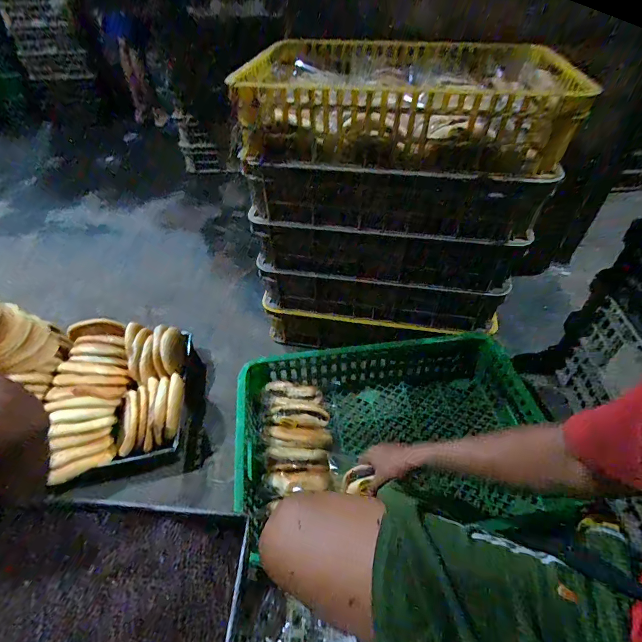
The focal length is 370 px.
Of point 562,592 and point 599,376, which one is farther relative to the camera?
point 599,376

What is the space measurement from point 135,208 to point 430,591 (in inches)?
67.28

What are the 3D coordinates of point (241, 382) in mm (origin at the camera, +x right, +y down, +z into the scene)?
(-180, 139, 843)

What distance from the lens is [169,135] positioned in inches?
76.00

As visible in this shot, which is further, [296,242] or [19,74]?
[19,74]

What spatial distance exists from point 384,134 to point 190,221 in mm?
1188

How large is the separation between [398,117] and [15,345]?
0.949m

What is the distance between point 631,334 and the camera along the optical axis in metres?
0.739

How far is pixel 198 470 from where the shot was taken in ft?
2.700

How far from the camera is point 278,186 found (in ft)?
2.471

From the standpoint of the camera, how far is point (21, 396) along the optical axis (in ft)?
1.539

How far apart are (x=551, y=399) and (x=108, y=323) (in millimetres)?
1150

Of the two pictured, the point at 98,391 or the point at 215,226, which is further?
the point at 215,226

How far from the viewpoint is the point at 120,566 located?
464 millimetres

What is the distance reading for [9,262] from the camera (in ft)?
5.082

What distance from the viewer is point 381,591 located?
1.313ft

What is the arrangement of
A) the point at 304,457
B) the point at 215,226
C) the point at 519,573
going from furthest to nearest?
the point at 215,226 → the point at 304,457 → the point at 519,573

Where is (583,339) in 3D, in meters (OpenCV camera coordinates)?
(0.618, 0.044, 0.878)

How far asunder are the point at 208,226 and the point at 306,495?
48.15 inches

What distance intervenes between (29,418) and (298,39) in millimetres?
870

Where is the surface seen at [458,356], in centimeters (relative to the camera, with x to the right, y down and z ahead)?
(33.8, 8.8, 91.6)

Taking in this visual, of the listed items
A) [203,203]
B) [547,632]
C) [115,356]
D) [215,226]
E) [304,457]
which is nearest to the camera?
[547,632]

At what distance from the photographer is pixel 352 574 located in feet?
1.374
